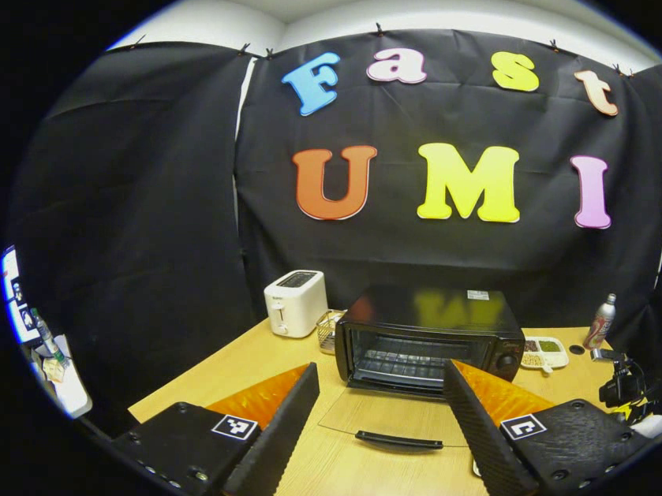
Work out which of the surface at 351,351 and the surface at 405,270 is closer to the camera. surface at 351,351
Camera distance of the surface at 343,410? (Unit: centimeters) Round it. Number only. 37
camera to the surface at 366,419 distance pls
(Unit: centimeters) Round it. Number only. 34
Need depth of the surface at 256,195 from the camera. (Unit: centimeters) Round it. Number only. 94
Depth check: which is nearer the camera, the surface at 375,347 or the surface at 428,80? surface at 375,347
